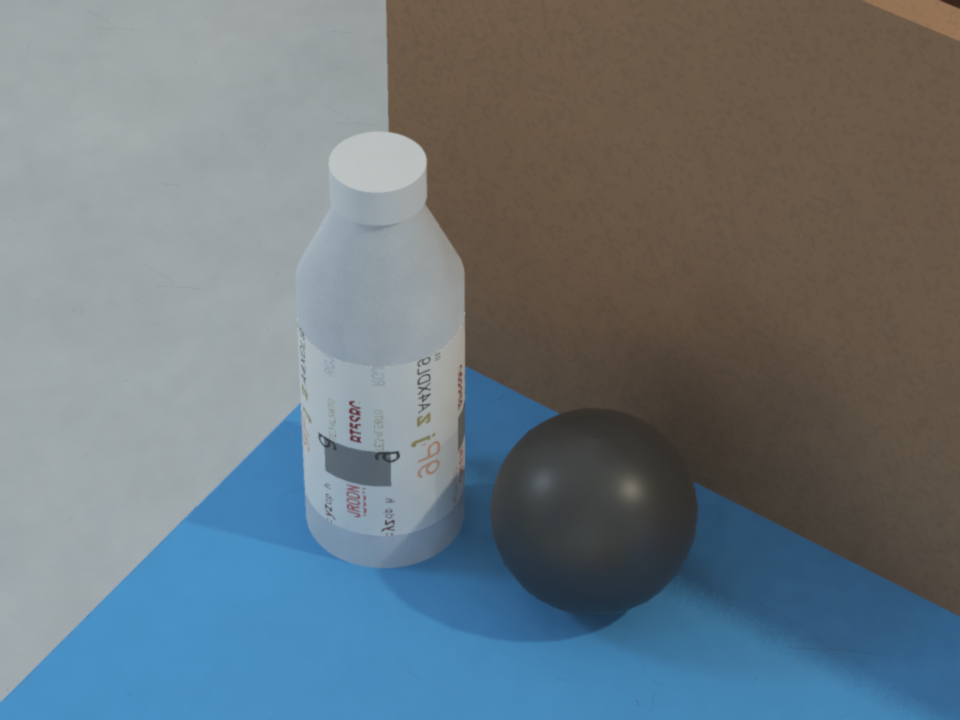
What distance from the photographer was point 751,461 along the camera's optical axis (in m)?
1.10

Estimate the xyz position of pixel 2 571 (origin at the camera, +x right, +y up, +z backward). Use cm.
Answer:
(-31.4, -13.9, -218.0)

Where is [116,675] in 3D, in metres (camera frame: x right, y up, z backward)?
(-0.116, -0.101, -1.059)

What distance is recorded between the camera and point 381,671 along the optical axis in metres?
1.06

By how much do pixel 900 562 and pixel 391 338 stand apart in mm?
188

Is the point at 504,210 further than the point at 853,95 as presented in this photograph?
Yes

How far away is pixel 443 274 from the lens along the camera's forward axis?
1.03 m

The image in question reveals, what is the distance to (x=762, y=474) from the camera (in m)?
1.10

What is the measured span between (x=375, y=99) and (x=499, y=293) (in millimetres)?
1439

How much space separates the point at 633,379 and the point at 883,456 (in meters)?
0.10

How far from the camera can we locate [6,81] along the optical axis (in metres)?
2.58

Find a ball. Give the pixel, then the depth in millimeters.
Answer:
[594, 511], 1034 millimeters

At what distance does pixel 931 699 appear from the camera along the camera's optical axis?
1.05 m

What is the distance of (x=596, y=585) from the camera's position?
3.419 feet

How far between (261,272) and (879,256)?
4.670ft

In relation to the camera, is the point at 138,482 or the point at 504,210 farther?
the point at 138,482

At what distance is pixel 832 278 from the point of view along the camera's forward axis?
102.9 cm
